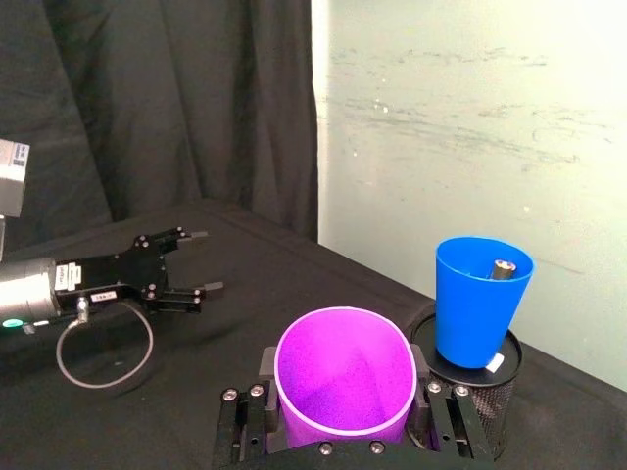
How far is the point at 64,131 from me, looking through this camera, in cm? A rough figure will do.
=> About 68 cm
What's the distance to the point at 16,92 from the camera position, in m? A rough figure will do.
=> About 0.62 m
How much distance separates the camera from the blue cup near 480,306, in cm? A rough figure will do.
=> About 25 cm
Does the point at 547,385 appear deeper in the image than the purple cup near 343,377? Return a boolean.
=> True
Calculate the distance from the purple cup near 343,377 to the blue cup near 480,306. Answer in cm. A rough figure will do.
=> About 12 cm
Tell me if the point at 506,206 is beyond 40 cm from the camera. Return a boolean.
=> True
